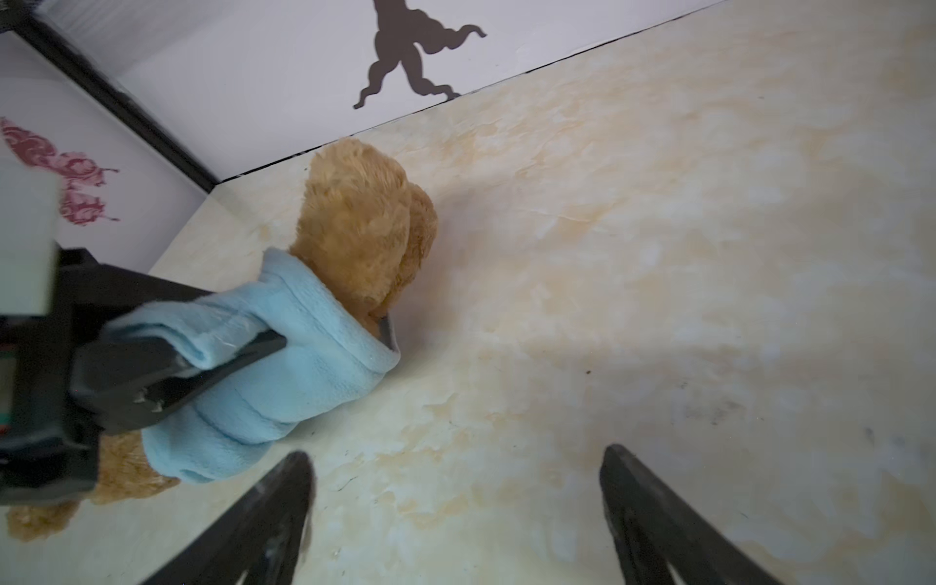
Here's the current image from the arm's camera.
Checking alignment with the blue shirt at (x=283, y=374): does the arm go left or right?
left
For the next grasp on the bear at (x=364, y=227), shift left or shift right?
left
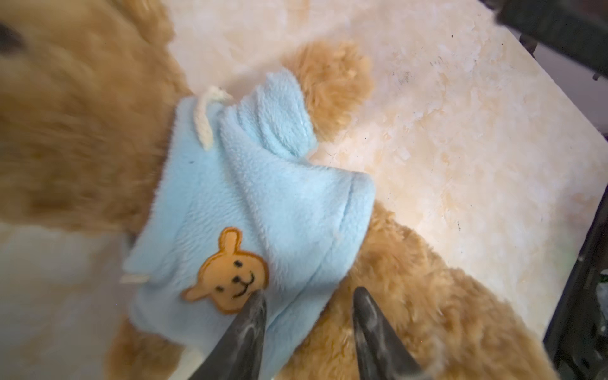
Checking alignment with the light-blue shirt at (x=250, y=184): does the arm go left or right?
left
For the next grasp on the orange bear-face emblem at (x=230, y=279), shift left or shift right?
left
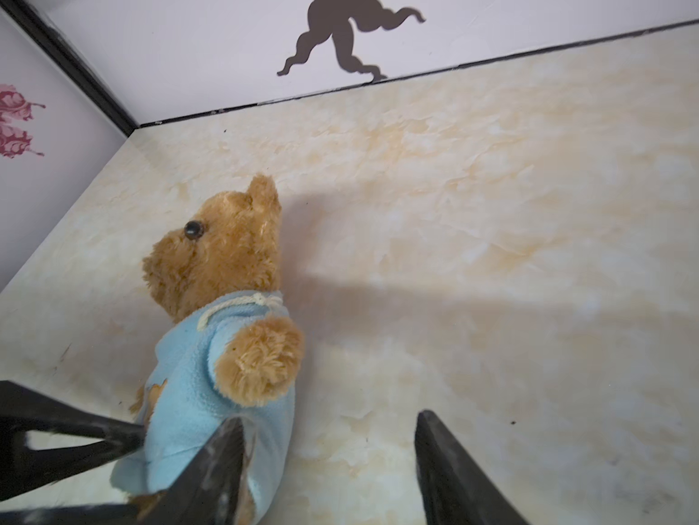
Checking alignment with the bear at (x=225, y=251): does the arm go left or right?
left
